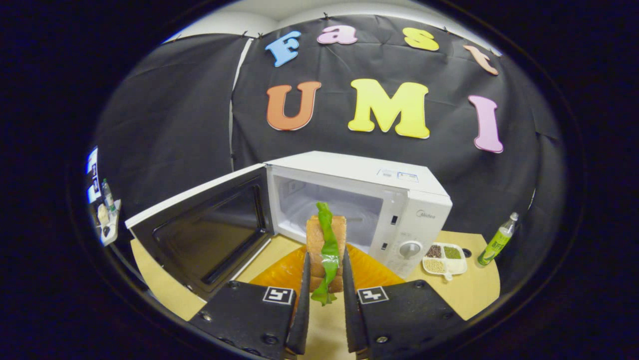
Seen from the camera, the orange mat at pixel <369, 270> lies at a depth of 89 mm.
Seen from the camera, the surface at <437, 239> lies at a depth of 435 mm.
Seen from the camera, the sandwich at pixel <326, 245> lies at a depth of 110 mm.
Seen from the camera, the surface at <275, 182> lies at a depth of 414 mm.
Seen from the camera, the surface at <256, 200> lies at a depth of 379 mm.
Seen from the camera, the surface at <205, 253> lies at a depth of 208 mm.
